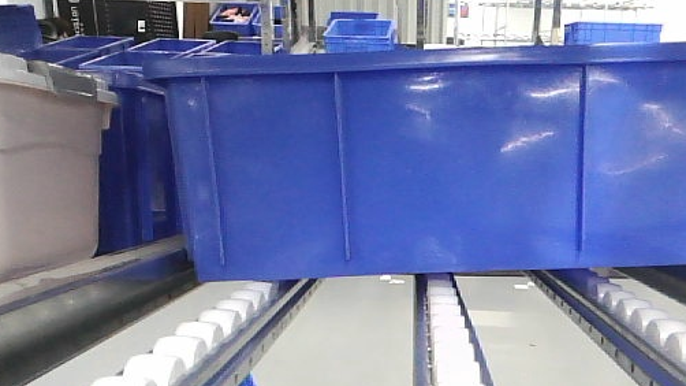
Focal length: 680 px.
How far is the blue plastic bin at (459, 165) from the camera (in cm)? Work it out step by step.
Physical size: about 16.9 cm
Endpoints: (456, 49), (462, 270)
Size in the image = sqrt((462 - 456)^2 + (270 - 49)^2) = 221 px
Depth = focal length * physical size / size in the image = 680 * 16.9 / 221 = 52.0 cm
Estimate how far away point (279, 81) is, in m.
0.509
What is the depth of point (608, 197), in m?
0.539
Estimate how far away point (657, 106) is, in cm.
52.1
